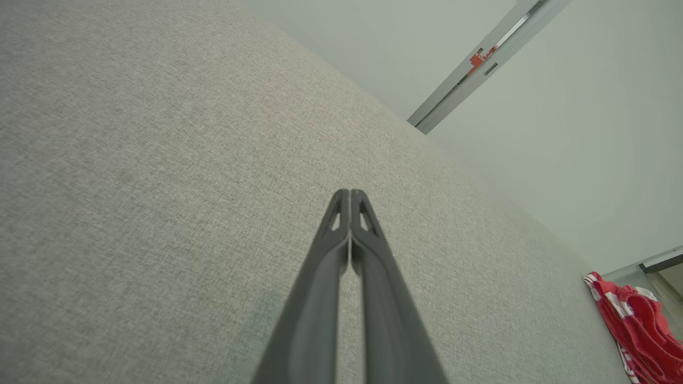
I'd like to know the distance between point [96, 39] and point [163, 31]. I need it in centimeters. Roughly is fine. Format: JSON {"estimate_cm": 6}
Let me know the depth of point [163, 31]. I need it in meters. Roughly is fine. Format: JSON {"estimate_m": 0.23}
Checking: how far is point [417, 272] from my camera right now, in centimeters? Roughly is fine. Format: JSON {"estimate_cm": 22}
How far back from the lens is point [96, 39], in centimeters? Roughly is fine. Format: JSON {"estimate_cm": 19}
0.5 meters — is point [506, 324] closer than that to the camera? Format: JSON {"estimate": true}
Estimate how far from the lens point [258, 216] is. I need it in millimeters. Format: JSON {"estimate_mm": 174}
